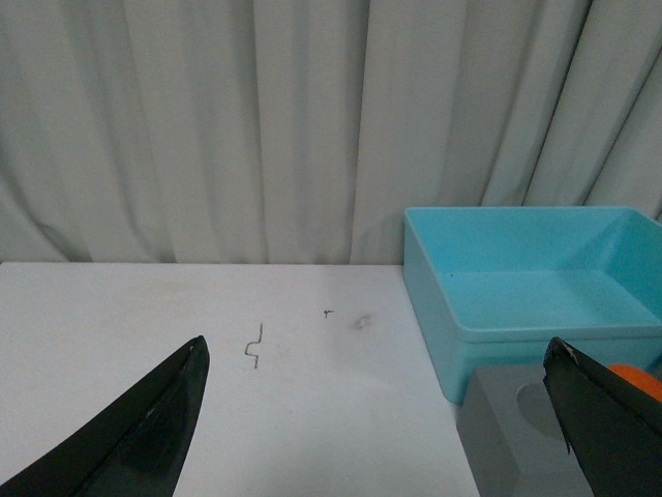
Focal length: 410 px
Of the surface at (151, 463) and the surface at (477, 381), the shallower in depth is the surface at (151, 463).
The surface at (359, 166) lies at a distance from the surface at (257, 172) of about thirteen centimetres.
The z-distance from the camera to the surface at (161, 154) is forty-eight centimetres.
From where the picture was taken, the surface at (257, 172) is about fifty-one centimetres away.
From the surface at (161, 154) to the surface at (422, 259) it is thirty-three centimetres.
Measured from the camera, the surface at (422, 259) is forty-six centimetres away.
The camera's distance to the surface at (359, 166) comes out to fifty centimetres.
The surface at (621, 81) has a depth from the camera of forty-five centimetres.
